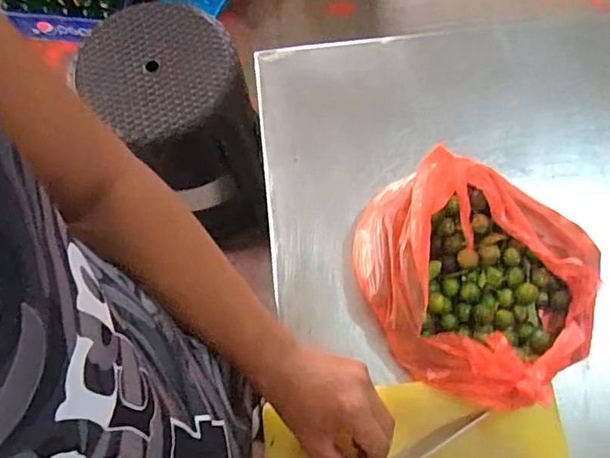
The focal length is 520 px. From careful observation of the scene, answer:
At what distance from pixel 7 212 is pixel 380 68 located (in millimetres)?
606

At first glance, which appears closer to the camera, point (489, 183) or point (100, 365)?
point (100, 365)

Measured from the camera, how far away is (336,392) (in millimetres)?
467

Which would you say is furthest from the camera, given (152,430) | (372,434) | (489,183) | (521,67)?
(521,67)

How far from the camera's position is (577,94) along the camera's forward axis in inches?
26.36

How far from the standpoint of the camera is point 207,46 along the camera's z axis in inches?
38.95

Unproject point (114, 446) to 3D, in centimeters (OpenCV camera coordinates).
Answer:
(-8.2, 9.4, 22.8)

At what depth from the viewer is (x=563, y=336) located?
1.698ft

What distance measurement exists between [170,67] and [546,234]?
0.727m

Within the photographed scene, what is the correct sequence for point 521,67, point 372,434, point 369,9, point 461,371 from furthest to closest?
1. point 369,9
2. point 521,67
3. point 461,371
4. point 372,434

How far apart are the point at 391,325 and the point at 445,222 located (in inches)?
5.27

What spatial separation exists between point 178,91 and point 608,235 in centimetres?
74.0

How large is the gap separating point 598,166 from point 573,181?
36mm

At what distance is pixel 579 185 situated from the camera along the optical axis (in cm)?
63.0

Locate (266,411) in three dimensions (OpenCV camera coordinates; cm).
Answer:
(-4.0, 19.0, 54.7)

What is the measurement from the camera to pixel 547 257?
1.812ft

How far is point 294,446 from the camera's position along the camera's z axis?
545mm

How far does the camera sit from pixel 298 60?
0.725 meters

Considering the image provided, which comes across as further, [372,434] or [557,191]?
[557,191]

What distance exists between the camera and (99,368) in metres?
0.217

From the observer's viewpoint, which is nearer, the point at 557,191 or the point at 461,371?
the point at 461,371

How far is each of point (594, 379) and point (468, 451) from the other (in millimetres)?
167

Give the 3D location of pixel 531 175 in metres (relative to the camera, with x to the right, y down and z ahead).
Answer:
(0.280, -0.066, 0.643)
